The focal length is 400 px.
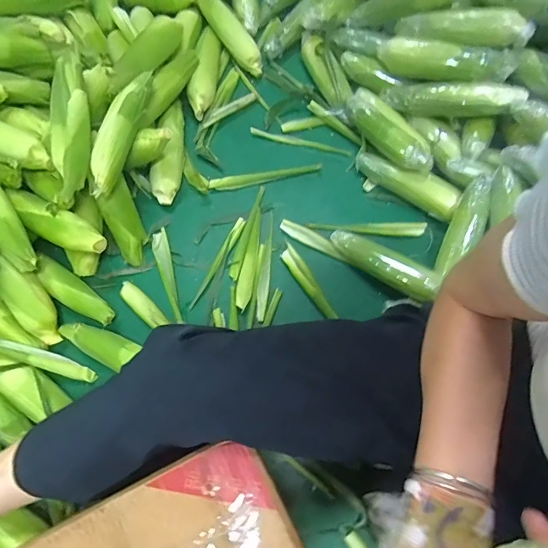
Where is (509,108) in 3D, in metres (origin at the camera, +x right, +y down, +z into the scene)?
(0.385, -0.271, 0.652)

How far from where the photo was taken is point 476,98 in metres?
0.668

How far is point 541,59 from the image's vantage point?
618 mm

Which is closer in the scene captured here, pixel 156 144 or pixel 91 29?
pixel 156 144

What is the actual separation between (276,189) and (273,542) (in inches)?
21.49

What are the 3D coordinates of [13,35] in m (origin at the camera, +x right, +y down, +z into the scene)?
(-0.407, -0.373, 0.624)

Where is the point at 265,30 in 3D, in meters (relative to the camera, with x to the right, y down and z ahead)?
(-0.018, -0.522, 0.857)

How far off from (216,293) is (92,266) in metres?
0.223

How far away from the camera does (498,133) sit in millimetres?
757

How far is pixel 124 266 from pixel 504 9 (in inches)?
29.43

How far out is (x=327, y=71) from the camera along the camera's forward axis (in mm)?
764

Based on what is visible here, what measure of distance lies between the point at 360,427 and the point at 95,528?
0.977ft

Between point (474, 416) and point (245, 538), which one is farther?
point (245, 538)

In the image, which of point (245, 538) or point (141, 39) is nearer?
point (245, 538)

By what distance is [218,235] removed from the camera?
73.1 cm

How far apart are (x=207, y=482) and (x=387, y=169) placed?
57.2 centimetres

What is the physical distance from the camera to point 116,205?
671mm

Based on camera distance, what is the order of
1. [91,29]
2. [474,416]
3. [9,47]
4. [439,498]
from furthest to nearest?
[91,29]
[9,47]
[474,416]
[439,498]

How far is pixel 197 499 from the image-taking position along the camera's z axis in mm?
423

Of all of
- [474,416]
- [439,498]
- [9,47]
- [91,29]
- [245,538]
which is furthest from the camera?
[91,29]

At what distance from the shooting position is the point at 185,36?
0.766m

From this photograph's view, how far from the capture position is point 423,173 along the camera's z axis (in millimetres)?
705

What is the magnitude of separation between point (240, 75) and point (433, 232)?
49.0cm
